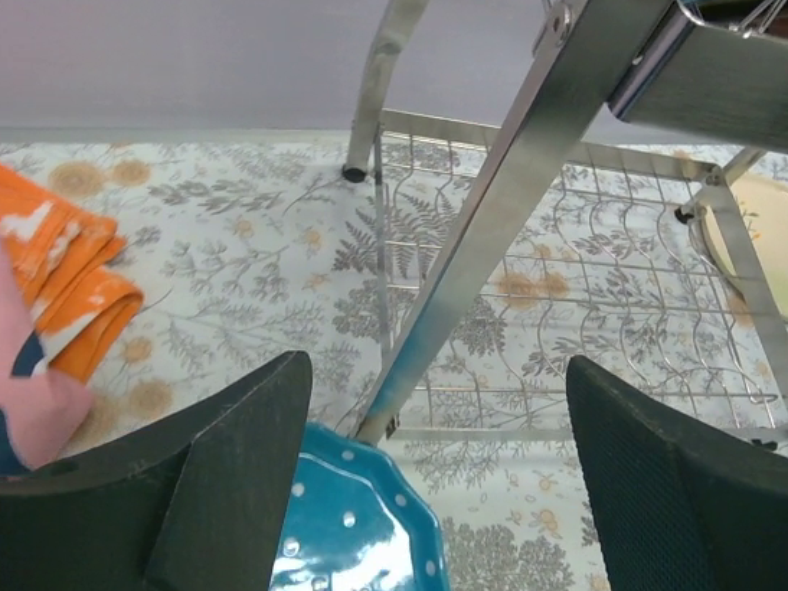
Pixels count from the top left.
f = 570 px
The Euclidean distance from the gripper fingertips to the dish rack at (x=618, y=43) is 89 millimetres.
